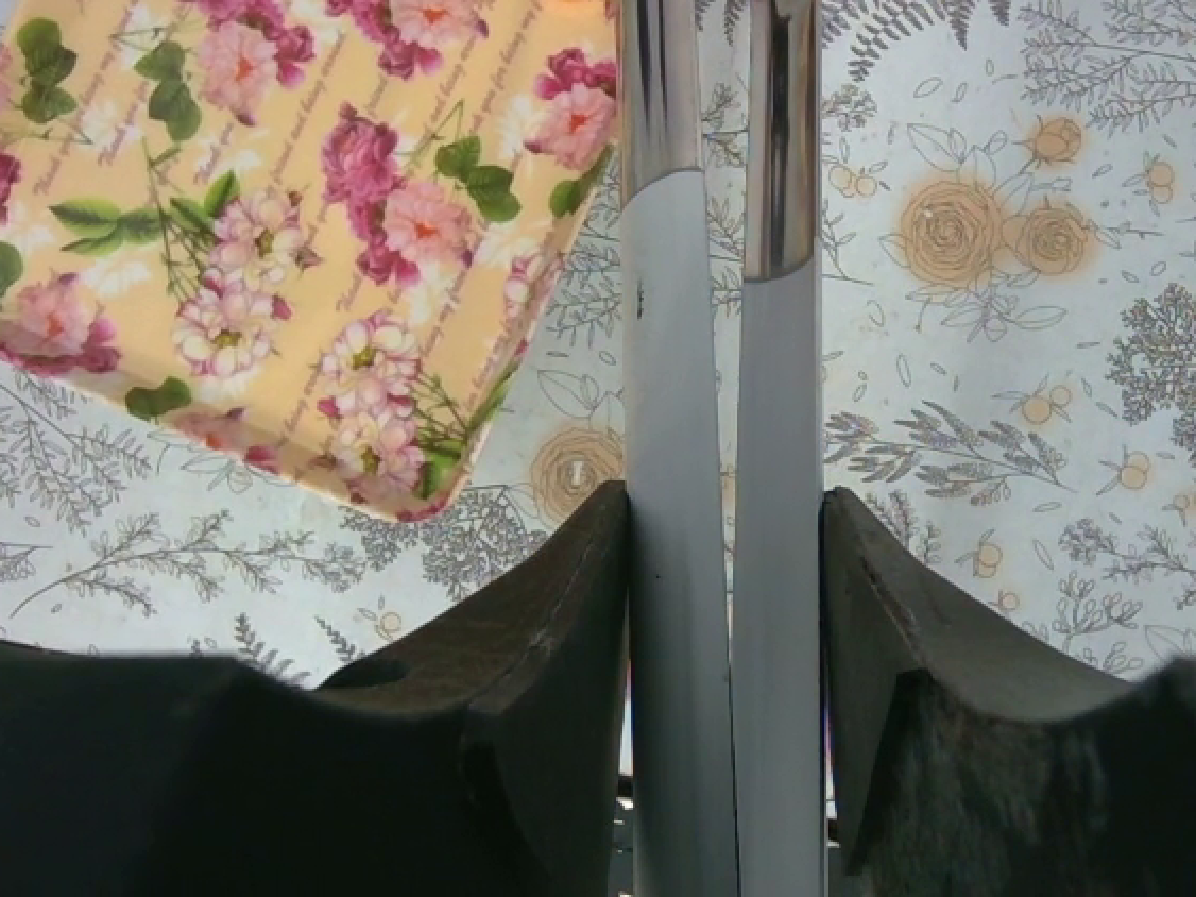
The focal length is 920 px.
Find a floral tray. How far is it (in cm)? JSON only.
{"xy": [258, 205], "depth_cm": 34.0}
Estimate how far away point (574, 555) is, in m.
0.109
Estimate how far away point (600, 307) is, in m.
0.352
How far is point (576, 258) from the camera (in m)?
0.352
